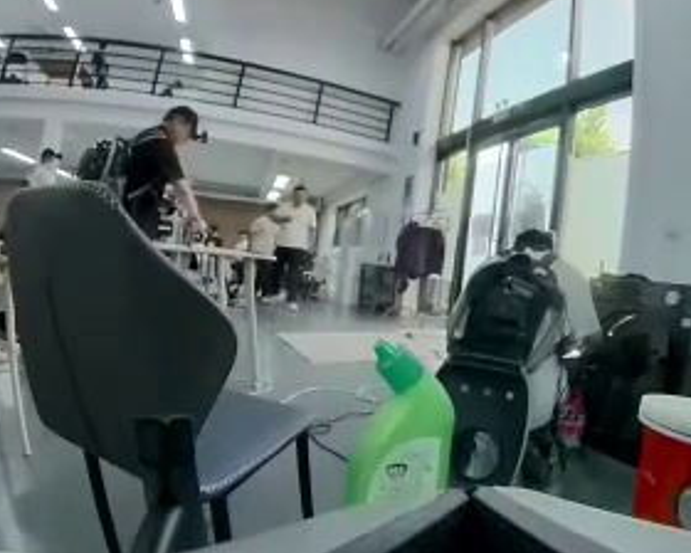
**Estimate the distance from the camera to the point at [302, 371]. [centimeters]**
254

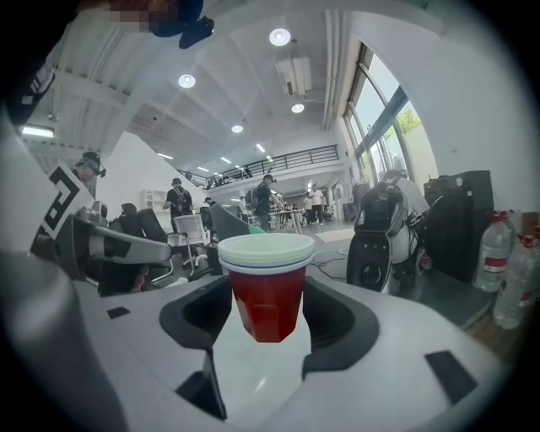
**Estimate the distance from the camera to the point at [286, 100]. [centimeters]**
430

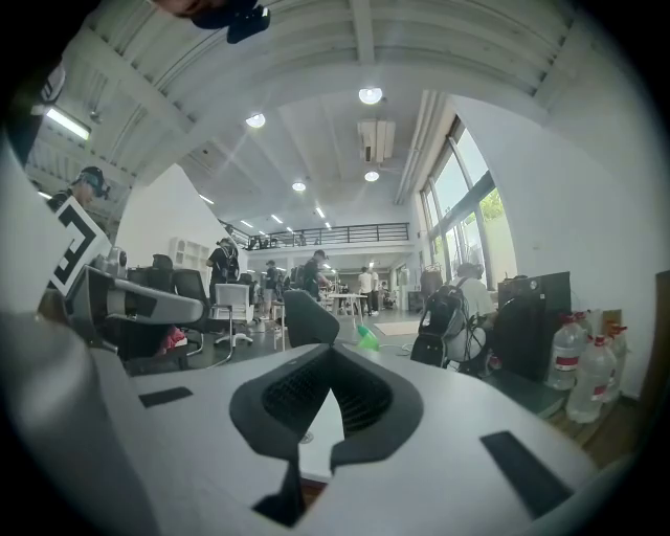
**Estimate the distance from the camera to the point at [424, 231]. [centimeters]**
483

